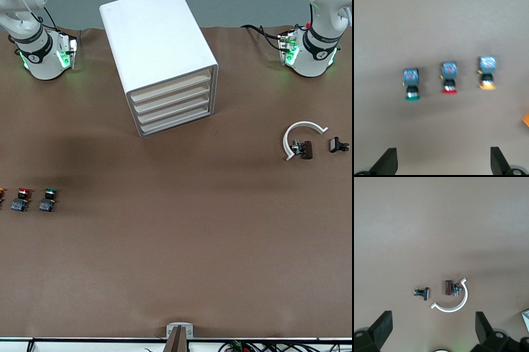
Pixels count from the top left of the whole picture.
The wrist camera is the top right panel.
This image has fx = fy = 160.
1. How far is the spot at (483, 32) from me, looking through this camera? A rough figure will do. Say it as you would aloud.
thirty-seven centimetres
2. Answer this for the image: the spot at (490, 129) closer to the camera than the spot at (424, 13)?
no
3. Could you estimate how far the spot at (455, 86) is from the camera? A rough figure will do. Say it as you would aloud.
forty-one centimetres
